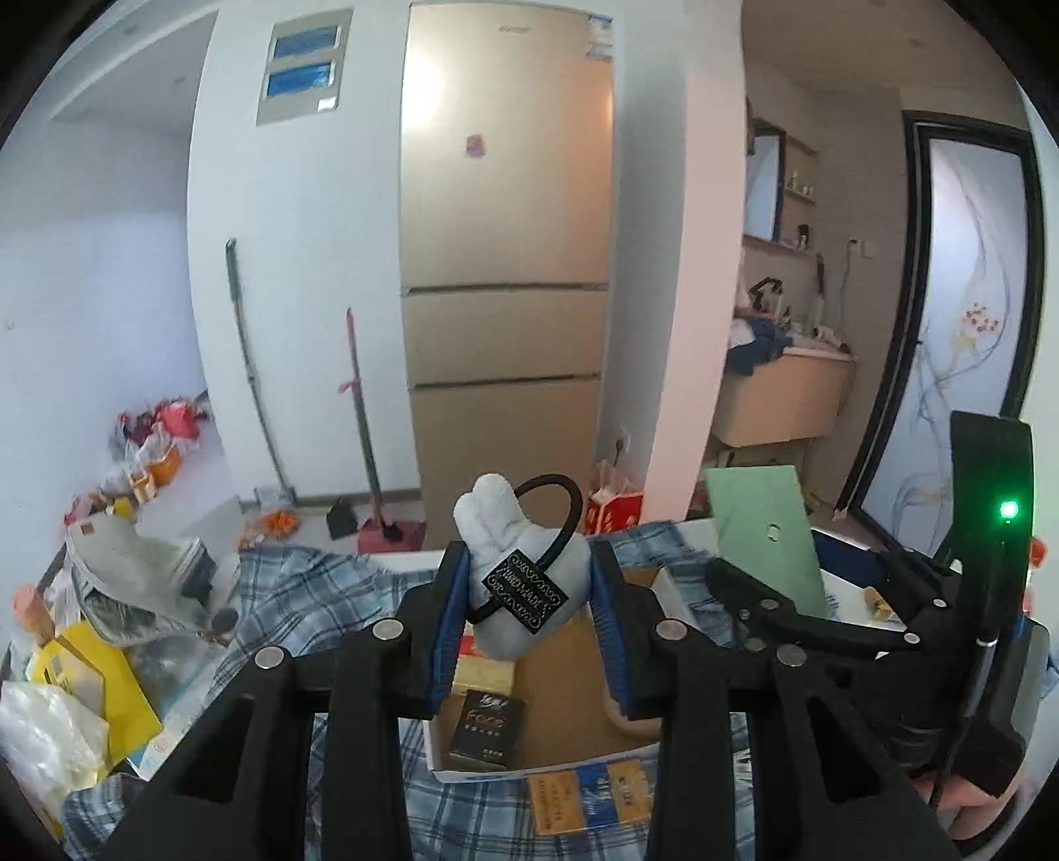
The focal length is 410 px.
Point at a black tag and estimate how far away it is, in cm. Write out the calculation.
Position in the image: (527, 590)
Edges: (497, 565), (551, 617)
Size in pixels = √((551 - 497)² + (617 - 565)²) = 75 px
Real size ≈ 2.0 cm
Depth = focal length · real size / size in pixels = 410 · 2.0 / 75 = 10.9 cm
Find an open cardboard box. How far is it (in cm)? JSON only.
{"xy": [562, 701], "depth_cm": 30.1}
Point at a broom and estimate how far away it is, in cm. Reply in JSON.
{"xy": [365, 424], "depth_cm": 120.2}
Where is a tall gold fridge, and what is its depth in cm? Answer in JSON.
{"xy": [506, 264], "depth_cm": 90.5}
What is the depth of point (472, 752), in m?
0.24
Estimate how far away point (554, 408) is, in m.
1.11
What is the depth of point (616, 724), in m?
0.27
